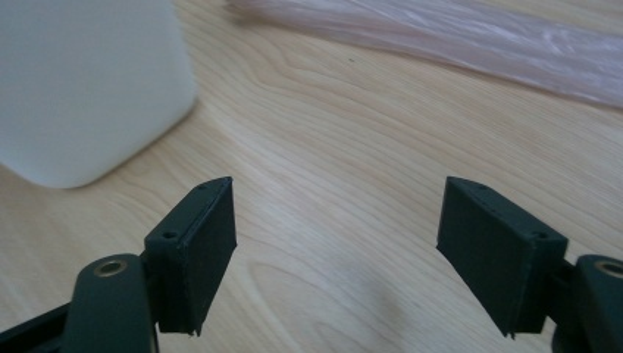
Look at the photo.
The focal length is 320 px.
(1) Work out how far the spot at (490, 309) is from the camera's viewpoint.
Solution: 78mm.
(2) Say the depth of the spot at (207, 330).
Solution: 134mm.
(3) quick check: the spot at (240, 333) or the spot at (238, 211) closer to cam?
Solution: The spot at (240, 333).
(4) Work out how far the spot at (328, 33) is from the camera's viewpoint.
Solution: 245mm.
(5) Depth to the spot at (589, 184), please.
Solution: 171mm.
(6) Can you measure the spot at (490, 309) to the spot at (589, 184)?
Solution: 144mm.
